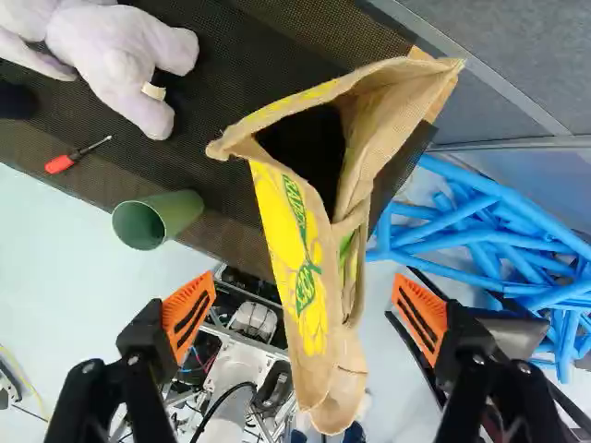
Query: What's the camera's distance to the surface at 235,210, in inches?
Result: 20.3 inches.
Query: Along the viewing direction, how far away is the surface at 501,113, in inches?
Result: 20.3 inches.
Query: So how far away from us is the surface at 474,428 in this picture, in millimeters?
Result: 77 millimeters.
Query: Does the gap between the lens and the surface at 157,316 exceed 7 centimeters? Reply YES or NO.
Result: YES.
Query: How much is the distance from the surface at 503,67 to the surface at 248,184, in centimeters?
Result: 53.9 centimeters.
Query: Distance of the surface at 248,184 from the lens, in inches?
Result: 19.5 inches.
